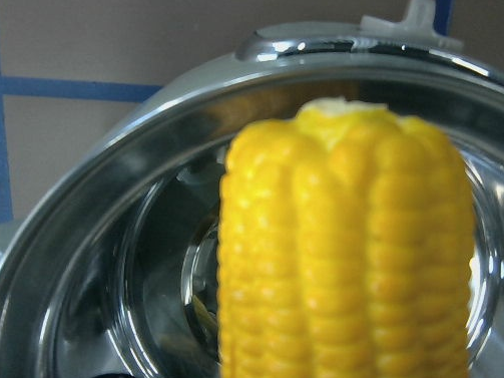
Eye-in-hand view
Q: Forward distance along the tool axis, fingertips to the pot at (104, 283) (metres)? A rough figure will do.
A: 0.04 metres
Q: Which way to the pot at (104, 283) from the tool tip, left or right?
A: left
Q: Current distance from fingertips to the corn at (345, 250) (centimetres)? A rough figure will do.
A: 8 centimetres
